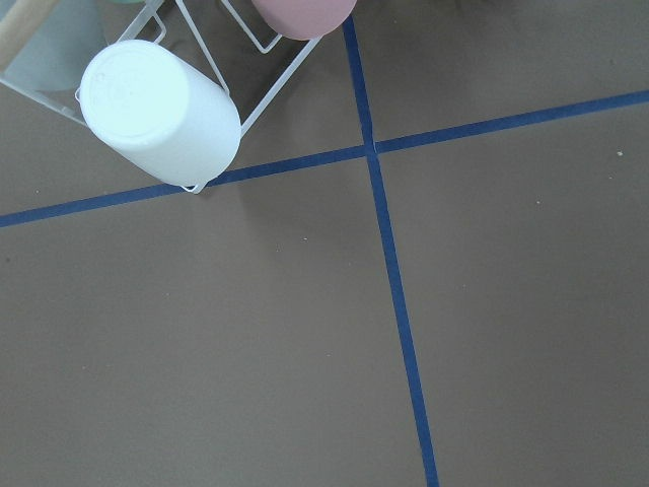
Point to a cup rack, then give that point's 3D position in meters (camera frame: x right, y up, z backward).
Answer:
(272, 93), at (-0.043, 0.125, -0.387)

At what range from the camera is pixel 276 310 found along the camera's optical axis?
1.284 ft

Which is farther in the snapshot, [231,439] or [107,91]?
[231,439]

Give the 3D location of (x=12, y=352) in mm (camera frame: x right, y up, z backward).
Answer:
(-269, -92, -405)

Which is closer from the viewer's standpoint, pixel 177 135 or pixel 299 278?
pixel 177 135

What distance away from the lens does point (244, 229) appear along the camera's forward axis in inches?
15.47

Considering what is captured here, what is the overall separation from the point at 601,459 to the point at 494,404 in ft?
0.31

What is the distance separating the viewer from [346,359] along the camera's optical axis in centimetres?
38.8

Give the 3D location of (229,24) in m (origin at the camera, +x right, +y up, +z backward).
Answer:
(-0.079, 0.184, -0.392)

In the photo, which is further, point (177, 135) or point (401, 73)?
point (401, 73)

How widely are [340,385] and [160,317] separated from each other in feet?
0.53

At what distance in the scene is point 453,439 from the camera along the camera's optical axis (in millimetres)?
383

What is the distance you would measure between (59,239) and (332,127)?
251 mm

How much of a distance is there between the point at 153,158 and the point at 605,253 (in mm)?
343

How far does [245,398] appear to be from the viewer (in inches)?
15.45

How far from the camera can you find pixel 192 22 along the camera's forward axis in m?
0.39

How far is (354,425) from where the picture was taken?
387 mm

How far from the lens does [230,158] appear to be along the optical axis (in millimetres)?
306
